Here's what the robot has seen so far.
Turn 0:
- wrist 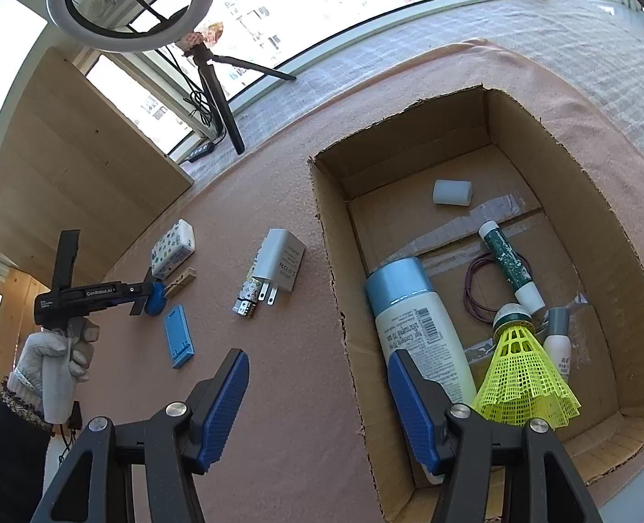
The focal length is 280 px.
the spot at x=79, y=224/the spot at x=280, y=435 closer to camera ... The spot at x=280, y=435.
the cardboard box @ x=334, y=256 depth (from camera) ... 17.6 cm.
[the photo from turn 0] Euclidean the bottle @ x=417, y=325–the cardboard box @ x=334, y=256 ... 6.5 cm.
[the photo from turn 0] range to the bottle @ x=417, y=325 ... 15.6 cm.
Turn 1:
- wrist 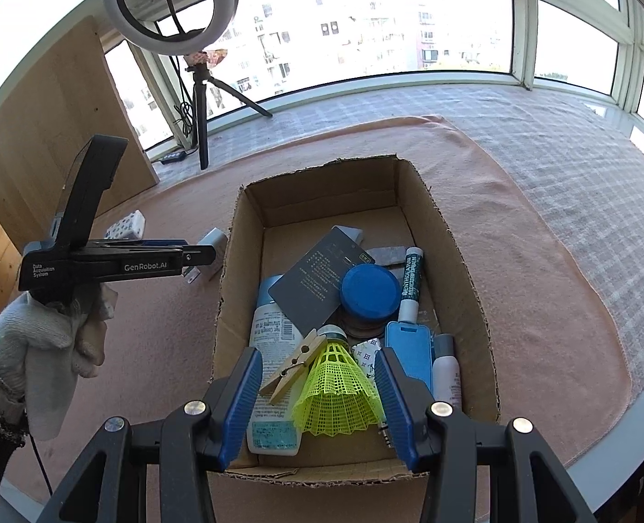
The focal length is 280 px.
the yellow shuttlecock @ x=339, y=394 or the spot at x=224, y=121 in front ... The yellow shuttlecock @ x=339, y=394.
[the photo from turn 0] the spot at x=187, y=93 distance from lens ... 41.4 cm.
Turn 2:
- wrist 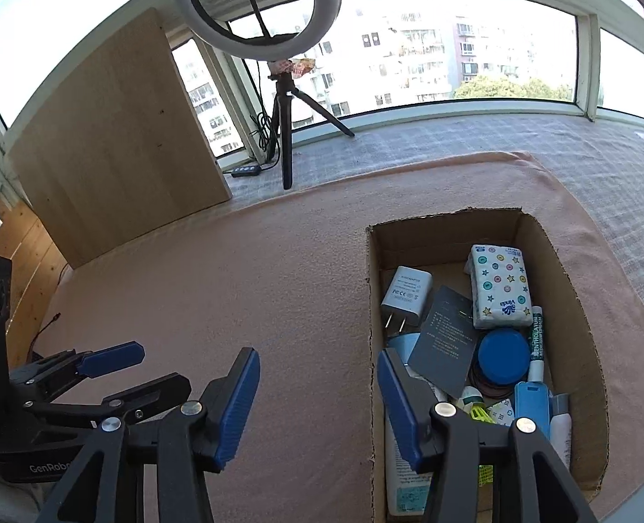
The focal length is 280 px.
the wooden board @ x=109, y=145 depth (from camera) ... 39.9 cm.
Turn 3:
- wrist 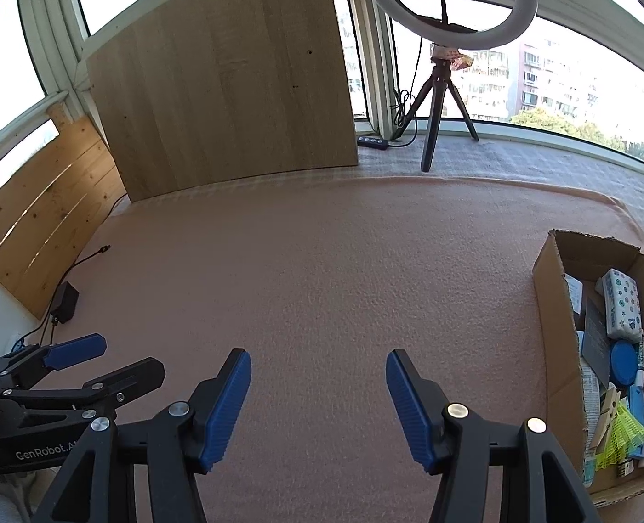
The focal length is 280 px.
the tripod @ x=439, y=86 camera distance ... 37.2 cm.
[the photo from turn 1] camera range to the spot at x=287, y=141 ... 45.4 cm.
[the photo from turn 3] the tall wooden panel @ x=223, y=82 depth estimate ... 40.0 cm.
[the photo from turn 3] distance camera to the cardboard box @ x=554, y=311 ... 19.3 cm.
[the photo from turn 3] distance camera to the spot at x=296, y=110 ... 42.2 cm.
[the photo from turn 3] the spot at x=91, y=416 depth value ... 6.7 cm.
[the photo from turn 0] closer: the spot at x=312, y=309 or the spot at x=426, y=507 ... The spot at x=426, y=507.
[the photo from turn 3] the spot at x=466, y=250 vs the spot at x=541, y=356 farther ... The spot at x=466, y=250.
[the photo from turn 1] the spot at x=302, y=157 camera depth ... 40.8 cm.
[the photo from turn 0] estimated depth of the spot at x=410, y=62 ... 31.8 cm.
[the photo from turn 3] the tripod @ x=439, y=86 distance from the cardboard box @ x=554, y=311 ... 37.5 cm.
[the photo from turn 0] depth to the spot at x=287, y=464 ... 18.6 cm.
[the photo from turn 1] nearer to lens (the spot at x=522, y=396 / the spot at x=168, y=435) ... The spot at x=168, y=435.
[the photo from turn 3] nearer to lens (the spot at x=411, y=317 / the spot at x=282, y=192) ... The spot at x=411, y=317.
